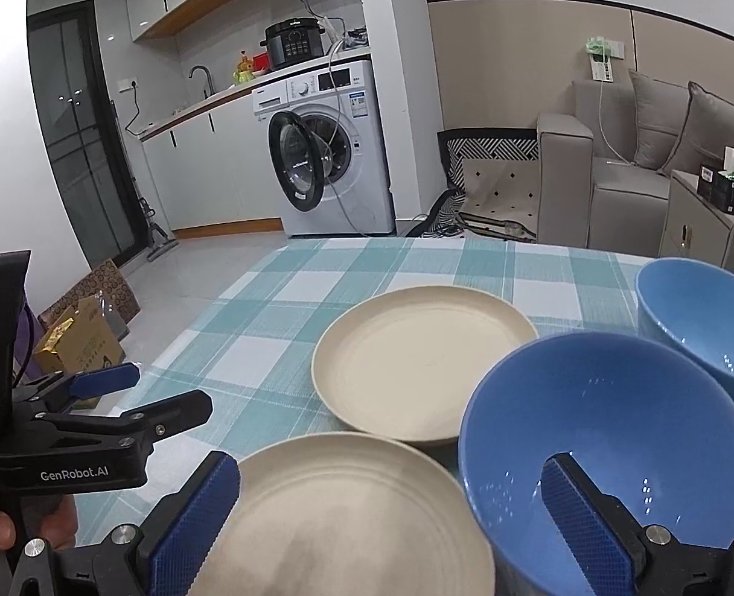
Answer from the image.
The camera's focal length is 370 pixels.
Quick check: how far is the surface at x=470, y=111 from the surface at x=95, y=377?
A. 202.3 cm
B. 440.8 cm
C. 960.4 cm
A

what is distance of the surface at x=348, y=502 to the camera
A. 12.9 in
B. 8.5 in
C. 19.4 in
B

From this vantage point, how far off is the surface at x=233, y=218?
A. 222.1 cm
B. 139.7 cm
A

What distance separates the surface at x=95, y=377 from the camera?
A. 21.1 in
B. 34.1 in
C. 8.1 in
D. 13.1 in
C

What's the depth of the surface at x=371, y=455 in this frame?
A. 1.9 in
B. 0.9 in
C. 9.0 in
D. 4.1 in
C

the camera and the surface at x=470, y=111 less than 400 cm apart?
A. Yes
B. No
A

